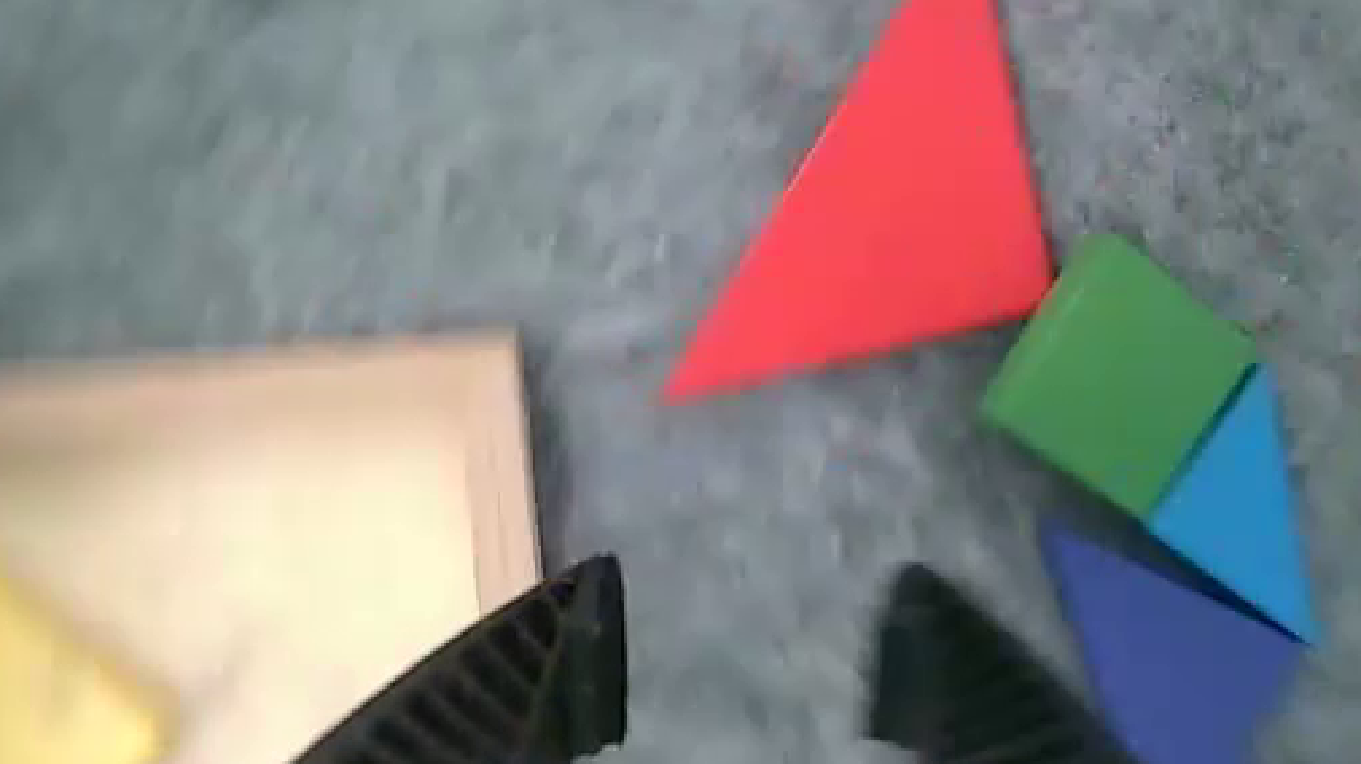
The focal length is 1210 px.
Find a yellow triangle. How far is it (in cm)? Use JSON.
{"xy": [6, 741], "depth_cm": 19.9}
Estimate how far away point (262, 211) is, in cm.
20.7
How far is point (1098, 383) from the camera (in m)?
0.204
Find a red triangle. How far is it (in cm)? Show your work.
Position in the image: (902, 238)
Edge pixels: (811, 151), (1042, 295)
Span in the image = sqrt((1042 - 811)^2 + (295 - 151)^2) = 272 px
Physical span: about 4.6 cm
Distance = focal length * physical span / span in the image = 1210 * 4.6 / 272 = 20.5 cm
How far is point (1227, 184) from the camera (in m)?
0.214
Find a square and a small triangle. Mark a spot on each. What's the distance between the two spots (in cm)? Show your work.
Square: at (1122, 367), depth: about 20.4 cm
Small triangle: at (1225, 512), depth: about 20.5 cm
Offset across the image: about 3.0 cm
Depth offset = 20.5 - 20.4 = 0.1 cm
Total distance = sqrt(offset across the image^2 + depth offset^2) = sqrt(3.0^2 + 0.1^2) = 3.0 cm
